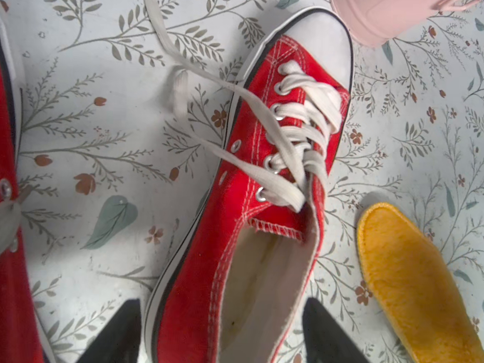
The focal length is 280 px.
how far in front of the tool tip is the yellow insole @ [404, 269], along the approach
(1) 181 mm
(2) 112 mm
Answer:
2
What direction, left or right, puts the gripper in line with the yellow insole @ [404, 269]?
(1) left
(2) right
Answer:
2
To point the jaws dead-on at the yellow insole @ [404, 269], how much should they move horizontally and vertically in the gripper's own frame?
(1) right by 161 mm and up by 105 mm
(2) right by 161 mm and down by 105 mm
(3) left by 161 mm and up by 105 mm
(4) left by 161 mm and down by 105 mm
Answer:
2
